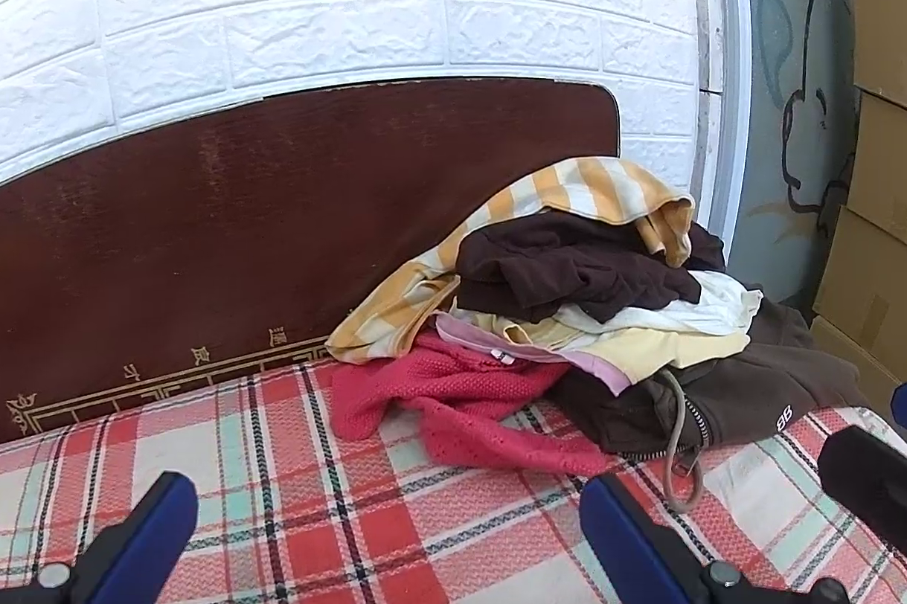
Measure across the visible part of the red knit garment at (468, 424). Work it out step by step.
Physical span ≈ 7.7 cm
Edge pixels: (459, 465), (485, 355)
Apparent span = sqrt((485 - 459)^2 + (465 - 355)^2) = 113 px
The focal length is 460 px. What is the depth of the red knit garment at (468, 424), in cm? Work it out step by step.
Distance from the camera = focal length * physical span / apparent span = 460 * 7.7 / 113 = 31.3 cm
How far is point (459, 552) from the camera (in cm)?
25.9
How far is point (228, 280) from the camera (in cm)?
37.6
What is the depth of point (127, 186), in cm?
30.5
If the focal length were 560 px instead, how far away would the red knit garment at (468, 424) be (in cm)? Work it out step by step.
Distance from the camera = focal length * physical span / apparent span = 560 * 7.7 / 113 = 38.2 cm
